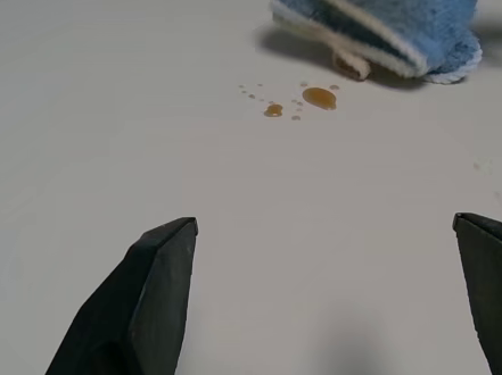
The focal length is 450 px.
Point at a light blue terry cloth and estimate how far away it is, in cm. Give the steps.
Location: (391, 17)
Opposite edges: (271, 4), (473, 13)
Apparent size = sqrt((473 - 271)**2 + (13 - 4)**2) = 202 px
Physical size ~ 15.7 cm
Depth = focal length * physical size / apparent size = 450 * 15.7 / 202 = 35.0 cm
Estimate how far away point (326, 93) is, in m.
0.34
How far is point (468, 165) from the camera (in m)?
0.29
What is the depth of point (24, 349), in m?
0.17
